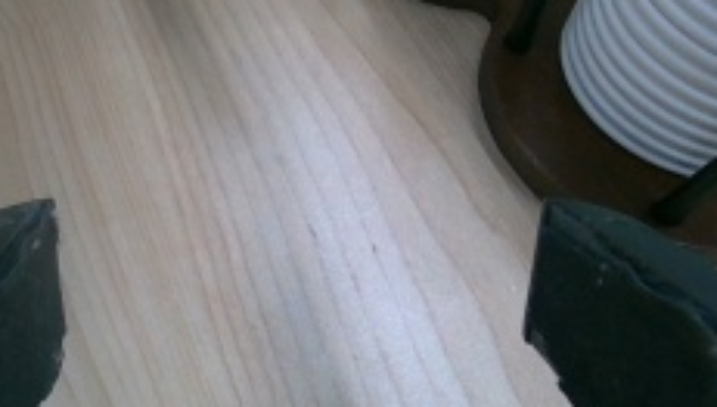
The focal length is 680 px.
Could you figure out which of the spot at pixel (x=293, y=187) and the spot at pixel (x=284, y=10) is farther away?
The spot at pixel (x=284, y=10)
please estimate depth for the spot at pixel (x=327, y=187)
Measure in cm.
Around 19.5cm
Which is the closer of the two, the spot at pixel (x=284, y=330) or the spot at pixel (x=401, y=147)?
The spot at pixel (x=284, y=330)
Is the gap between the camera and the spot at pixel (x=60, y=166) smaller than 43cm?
Yep
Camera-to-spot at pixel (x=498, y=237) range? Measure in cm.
Around 19.5cm
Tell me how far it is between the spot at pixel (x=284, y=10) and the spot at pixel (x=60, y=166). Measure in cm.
Around 9.0cm
